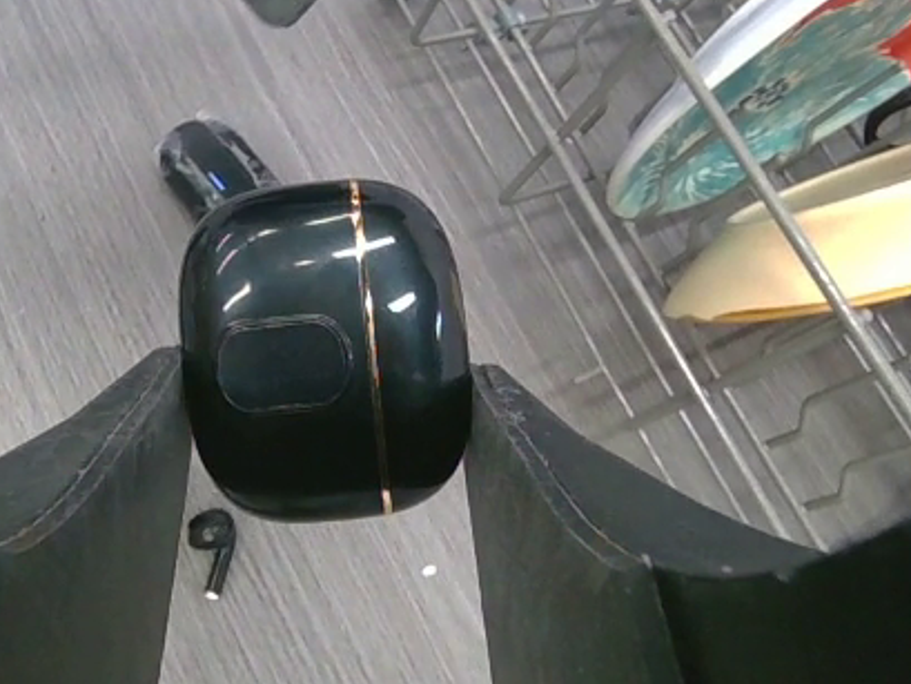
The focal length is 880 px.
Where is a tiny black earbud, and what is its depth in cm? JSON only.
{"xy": [212, 529], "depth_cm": 32.0}
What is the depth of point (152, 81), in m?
0.402
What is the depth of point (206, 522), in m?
0.322
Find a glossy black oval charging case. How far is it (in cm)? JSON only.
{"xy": [321, 299], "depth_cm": 12.8}
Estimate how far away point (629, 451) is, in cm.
39.6
